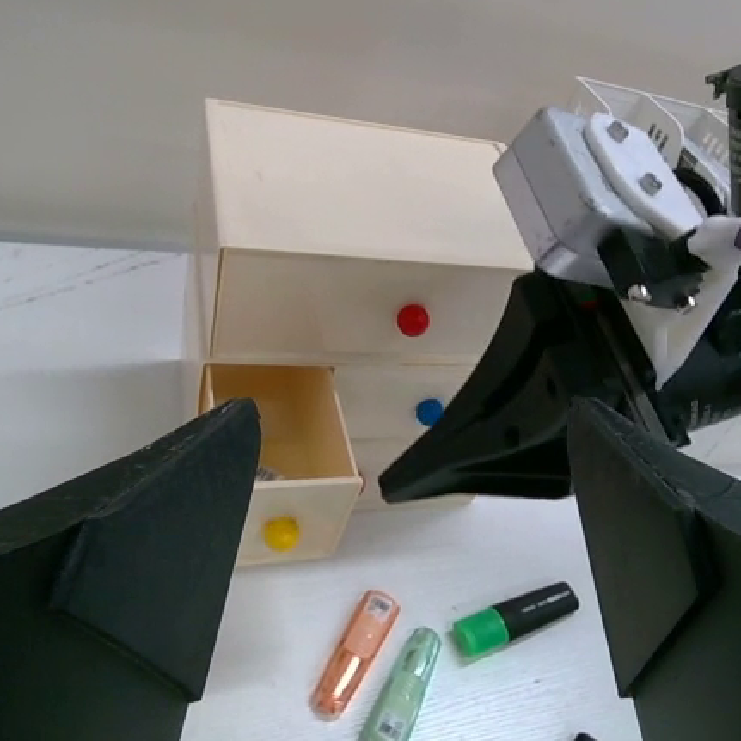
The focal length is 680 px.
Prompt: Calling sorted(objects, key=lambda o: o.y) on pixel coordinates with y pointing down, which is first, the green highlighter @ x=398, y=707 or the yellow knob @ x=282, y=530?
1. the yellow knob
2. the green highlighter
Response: 1.

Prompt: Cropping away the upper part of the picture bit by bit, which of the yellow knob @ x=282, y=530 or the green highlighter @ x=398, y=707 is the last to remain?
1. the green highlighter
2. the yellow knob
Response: 1.

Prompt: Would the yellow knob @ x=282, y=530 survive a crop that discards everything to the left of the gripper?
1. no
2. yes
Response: 1.

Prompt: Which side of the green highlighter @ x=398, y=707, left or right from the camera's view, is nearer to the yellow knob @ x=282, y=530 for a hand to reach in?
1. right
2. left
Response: 2.

